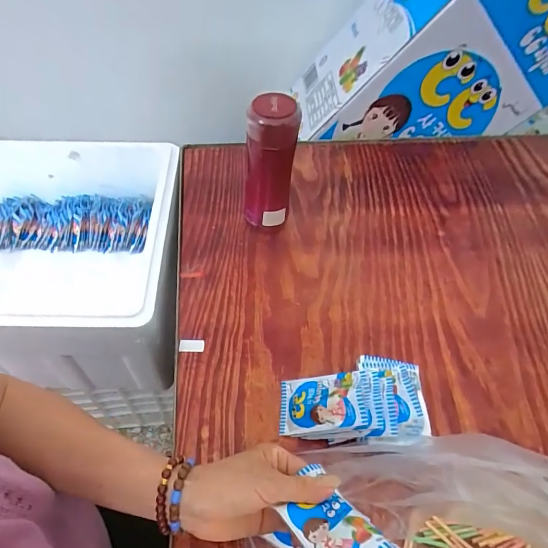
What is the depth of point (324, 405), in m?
0.411
